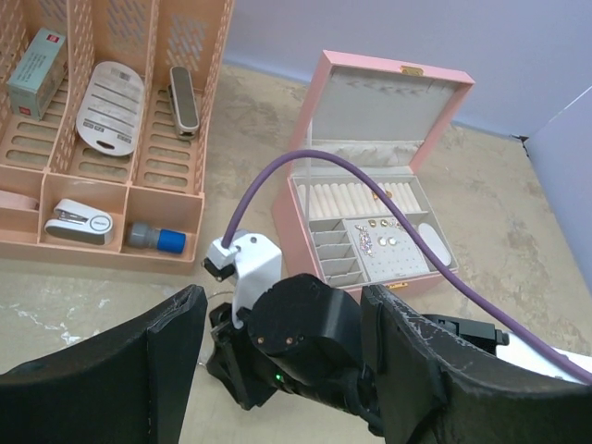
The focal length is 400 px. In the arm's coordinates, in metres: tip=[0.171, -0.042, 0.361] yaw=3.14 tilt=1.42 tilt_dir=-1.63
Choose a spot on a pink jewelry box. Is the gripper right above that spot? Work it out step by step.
Pink jewelry box: at (380, 104)
Where the gripper would land: (181, 417)
Gap right in the image ≈ 0.172 m
Gap up in the image ≈ 0.359 m
Image right, in the arm's axes = (cos(yaw), sin(yaw)) = (cos(3.14), sin(3.14)) = (-1.000, 0.002)
Image up, in the arm's axes = (-sin(yaw), cos(yaw)) = (-0.002, -1.000)
Move = gap right * image right + gap up * image up = 0.172 * (-1.000, 0.002) + 0.359 * (-0.002, -1.000) = (-0.173, -0.359) m
Goal = tip + move = (0.171, -0.042) + (-0.173, -0.359) = (-0.002, -0.401) m
Length of the move = sqrt((-0.173)^2 + (-0.359)^2) = 0.399 m
Lined up (within 0.02 m)? 0.399 >= 0.02, so no
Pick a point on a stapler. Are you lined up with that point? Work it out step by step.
Stapler: at (81, 224)
Where the gripper would land: (181, 417)
Gap right in the image ≈ -0.143 m
Gap up in the image ≈ 0.179 m
Image right, in the arm's axes = (cos(yaw), sin(yaw)) = (cos(3.14), sin(3.14)) = (-1.000, 0.002)
Image up, in the arm's axes = (-sin(yaw), cos(yaw)) = (-0.002, -1.000)
Move = gap right * image right + gap up * image up = -0.143 * (-1.000, 0.002) + 0.179 * (-0.002, -1.000) = (0.143, -0.179) m
Goal = tip + move = (0.171, -0.042) + (0.143, -0.179) = (0.314, -0.221) m
Length of the move = sqrt(0.143^2 + (-0.179)^2) = 0.229 m
Lined up (within 0.02 m)? 0.229 >= 0.02, so no
